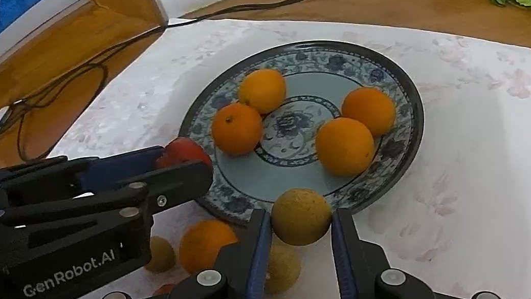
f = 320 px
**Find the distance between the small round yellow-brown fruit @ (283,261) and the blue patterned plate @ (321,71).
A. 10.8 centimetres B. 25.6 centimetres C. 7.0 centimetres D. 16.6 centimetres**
D.

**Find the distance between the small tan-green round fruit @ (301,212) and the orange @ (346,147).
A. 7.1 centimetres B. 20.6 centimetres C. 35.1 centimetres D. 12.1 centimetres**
A.

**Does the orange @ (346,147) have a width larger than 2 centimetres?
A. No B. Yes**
B.

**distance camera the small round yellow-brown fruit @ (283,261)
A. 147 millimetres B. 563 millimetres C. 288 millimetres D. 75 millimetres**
A.

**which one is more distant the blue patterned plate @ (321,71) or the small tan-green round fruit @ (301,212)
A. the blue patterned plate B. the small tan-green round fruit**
A.

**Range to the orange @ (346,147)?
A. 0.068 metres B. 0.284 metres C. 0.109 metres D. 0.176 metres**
D.

